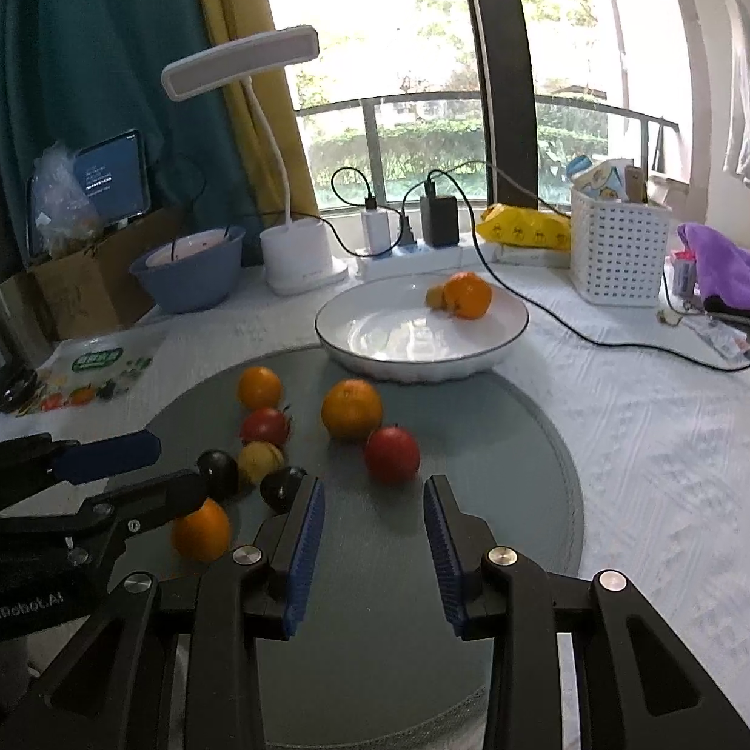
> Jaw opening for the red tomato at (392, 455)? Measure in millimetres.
Approximately 30 millimetres.
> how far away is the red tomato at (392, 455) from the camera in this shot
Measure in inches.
Its depth is about 7.6 inches.
